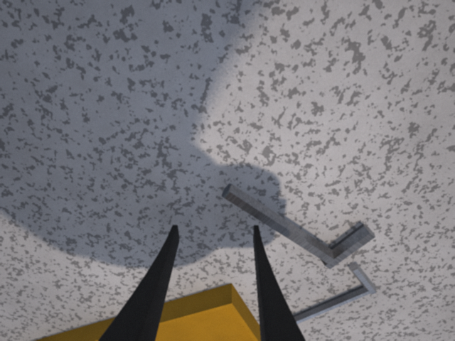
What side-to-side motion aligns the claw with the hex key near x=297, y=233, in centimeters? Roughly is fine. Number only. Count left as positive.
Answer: -4
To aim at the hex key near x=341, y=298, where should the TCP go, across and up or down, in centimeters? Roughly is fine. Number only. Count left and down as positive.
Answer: -7, 5
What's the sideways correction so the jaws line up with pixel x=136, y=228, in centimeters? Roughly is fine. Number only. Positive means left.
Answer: 4
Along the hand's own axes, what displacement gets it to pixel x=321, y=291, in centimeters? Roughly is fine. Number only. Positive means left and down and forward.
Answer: -6, 5, 1
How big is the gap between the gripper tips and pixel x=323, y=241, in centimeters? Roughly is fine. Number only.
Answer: 6
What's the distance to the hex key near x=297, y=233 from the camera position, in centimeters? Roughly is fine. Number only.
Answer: 13
